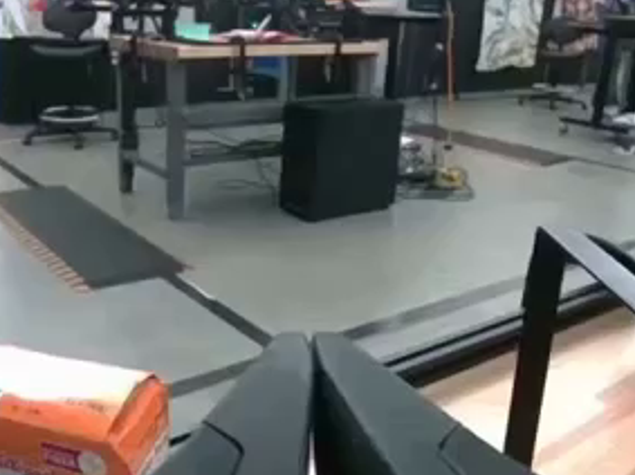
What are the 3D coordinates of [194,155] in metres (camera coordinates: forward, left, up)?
(3.837, 0.663, 0.437)

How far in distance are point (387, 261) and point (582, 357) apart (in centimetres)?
279.4

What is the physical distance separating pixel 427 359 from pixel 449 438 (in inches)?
17.64

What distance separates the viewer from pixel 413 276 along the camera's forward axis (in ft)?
10.498

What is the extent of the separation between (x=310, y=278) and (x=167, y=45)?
129.8cm

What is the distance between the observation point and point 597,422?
1.575 ft

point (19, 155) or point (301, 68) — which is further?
point (19, 155)

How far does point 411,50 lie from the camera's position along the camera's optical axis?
5081 millimetres

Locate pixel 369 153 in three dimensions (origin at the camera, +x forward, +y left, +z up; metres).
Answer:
(3.864, -0.260, 0.442)

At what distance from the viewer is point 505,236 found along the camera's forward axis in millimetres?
3770

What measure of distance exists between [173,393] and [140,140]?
2.756 metres

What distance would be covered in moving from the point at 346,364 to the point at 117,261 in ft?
10.346

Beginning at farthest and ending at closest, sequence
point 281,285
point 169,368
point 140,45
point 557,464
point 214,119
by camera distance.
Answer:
point 214,119 > point 140,45 > point 281,285 > point 169,368 > point 557,464

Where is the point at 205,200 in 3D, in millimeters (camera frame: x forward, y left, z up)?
(4042, 635, 208)

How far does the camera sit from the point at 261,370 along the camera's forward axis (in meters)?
0.090

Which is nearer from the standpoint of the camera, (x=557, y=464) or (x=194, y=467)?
(x=194, y=467)

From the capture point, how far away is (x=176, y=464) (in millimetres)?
65

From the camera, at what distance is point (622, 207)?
4.397m

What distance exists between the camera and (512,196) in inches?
176.51

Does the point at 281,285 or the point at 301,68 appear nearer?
the point at 281,285

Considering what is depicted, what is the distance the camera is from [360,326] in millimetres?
2680

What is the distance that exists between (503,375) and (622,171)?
17.039 ft

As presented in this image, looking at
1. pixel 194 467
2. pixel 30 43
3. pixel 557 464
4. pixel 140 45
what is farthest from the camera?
pixel 30 43
